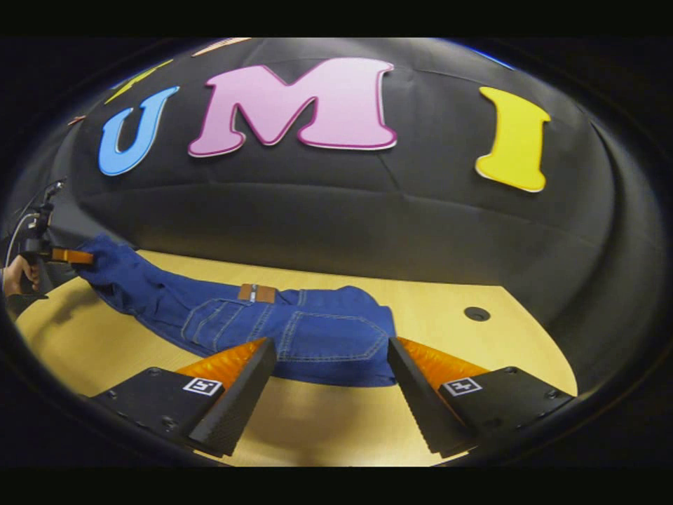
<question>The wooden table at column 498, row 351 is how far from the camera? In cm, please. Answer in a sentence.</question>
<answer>The estimated depth of the wooden table at column 498, row 351 from the camera is 25.1 centimetres.</answer>
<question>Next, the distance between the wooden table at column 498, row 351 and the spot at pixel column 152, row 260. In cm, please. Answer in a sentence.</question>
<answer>The 3D distance between the wooden table at column 498, row 351 and the spot at pixel column 152, row 260 comes to 86.8 centimetres.</answer>
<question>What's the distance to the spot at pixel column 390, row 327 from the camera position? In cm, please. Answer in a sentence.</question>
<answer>Along the camera's viewing axis, the spot at pixel column 390, row 327 is 29.2 centimetres out.</answer>
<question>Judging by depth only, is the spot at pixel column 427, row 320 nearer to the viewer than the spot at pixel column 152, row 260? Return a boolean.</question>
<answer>True</answer>
